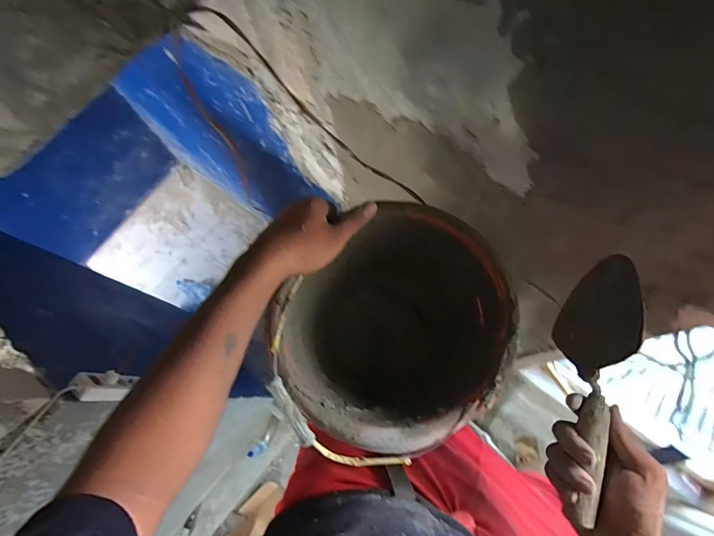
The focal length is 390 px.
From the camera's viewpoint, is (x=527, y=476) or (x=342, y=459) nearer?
(x=342, y=459)

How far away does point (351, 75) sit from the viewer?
66.1 cm

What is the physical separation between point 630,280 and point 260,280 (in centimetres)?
38.9

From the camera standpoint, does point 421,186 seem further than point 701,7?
Yes

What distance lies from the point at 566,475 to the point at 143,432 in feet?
1.339

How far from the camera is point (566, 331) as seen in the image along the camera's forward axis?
424 mm

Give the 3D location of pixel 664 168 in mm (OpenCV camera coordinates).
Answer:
(324, -105, 394)

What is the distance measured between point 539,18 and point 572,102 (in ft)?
0.290

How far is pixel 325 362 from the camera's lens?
0.645 metres

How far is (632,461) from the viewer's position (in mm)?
367

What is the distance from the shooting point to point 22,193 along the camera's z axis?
86.67 inches

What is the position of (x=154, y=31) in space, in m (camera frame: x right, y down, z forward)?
(-0.247, -0.289, 0.484)

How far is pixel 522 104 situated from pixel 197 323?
1.435 ft

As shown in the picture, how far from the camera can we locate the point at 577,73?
374 mm

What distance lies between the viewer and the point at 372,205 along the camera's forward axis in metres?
0.454

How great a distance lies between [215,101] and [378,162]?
0.765m

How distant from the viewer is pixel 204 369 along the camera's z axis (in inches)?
14.84

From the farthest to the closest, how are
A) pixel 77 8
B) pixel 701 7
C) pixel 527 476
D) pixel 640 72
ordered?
pixel 527 476
pixel 77 8
pixel 640 72
pixel 701 7

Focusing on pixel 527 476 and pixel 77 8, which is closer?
pixel 77 8

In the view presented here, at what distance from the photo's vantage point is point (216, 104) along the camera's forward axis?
1.313 metres

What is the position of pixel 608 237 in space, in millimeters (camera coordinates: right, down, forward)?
(350, -42, 522)

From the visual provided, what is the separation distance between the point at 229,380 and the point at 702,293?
57.7cm

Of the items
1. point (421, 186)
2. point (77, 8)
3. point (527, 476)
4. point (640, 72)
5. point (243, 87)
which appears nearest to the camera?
point (640, 72)
